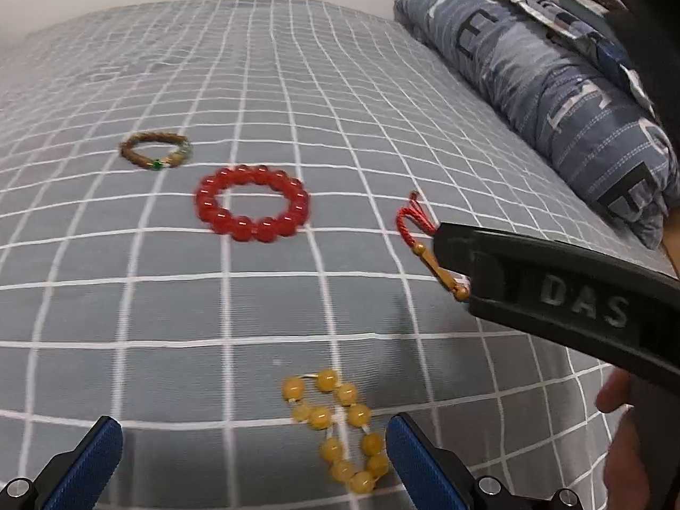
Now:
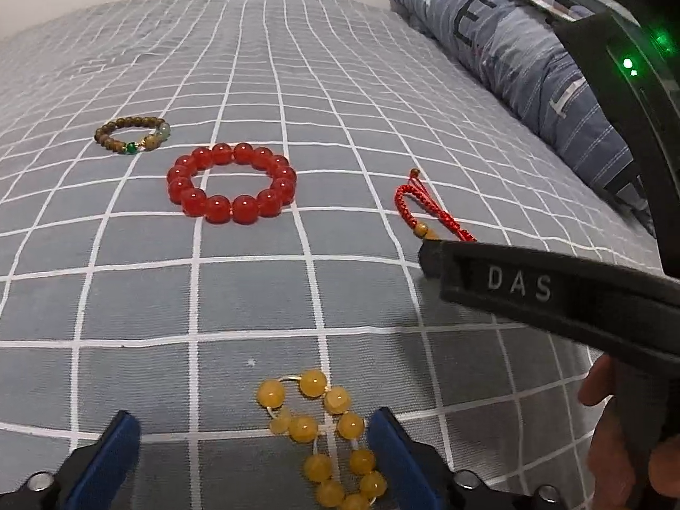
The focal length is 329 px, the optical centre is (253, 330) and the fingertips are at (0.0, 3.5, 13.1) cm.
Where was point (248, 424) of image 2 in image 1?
[275, 414]
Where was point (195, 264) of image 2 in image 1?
[225, 278]
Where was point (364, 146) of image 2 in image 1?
[369, 168]
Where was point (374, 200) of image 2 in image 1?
[378, 222]
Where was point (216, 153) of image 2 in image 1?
[237, 175]
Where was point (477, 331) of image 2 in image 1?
[464, 338]
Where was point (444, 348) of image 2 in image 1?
[436, 352]
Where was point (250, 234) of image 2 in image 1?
[271, 252]
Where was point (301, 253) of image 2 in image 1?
[315, 270]
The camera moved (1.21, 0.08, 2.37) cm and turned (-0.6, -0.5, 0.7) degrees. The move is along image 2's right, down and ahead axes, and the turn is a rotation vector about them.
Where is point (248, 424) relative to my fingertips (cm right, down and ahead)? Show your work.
In image 1: (275, 414)
Lens distortion: small
Corrected for the turn = (275, 414) rotated by (0.6, 0.5, -0.7) degrees = (279, 410)
Parallax in x = 279 - 248 = 31 px
Pixels from centre = 279 - 253 = 26 px
Depth = (focal length * move right - pixels from centre * move ahead) / parallax = (329 * 1.21 - 26 * 2.37) / 31 = (398.09 - 61.62) / 31 = 336.47 / 31 = 10.9 cm
Right of the camera = (x - centre x) * depth / focal length = (248 - 253) * 10.9 / 329 = -0.2 cm
Down from the camera = (y - centre y) * depth / focal length = (424 - 330) * 10.9 / 329 = 3.1 cm
Offset = (right, down, depth) - fingertips = (-0.2, 3.1, 10.9) - (0.0, 3.5, 13.1) = (-0.2, -0.4, -2.2) cm
Is that point where the fingertips would close? yes
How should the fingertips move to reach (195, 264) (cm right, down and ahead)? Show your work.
In image 1: (225, 278)
Lens distortion: small
Corrected for the turn = (225, 278) rotated by (0.6, 0.5, -0.7) degrees = (227, 275)
Parallax in x = 227 - 195 = 32 px
Pixels from centre = 227 - 253 = -26 px
Depth = (focal length * move right - pixels from centre * move ahead) / parallax = (329 * 1.21 - (-26) * 2.37) / 32 = (398.09 - (-61.62)) / 32 = 459.71 / 32 = 14.4 cm
Right of the camera = (x - centre x) * depth / focal length = (195 - 253) * 14.4 / 329 = -2.5 cm
Down from the camera = (y - centre y) * depth / focal length = (264 - 330) * 14.4 / 329 = -2.9 cm
Offset = (right, down, depth) - fingertips = (-2.5, -2.9, 14.4) - (0.0, 3.5, 13.1) = (-2.5, -6.4, 1.3) cm
Is that point where the fingertips would close? no
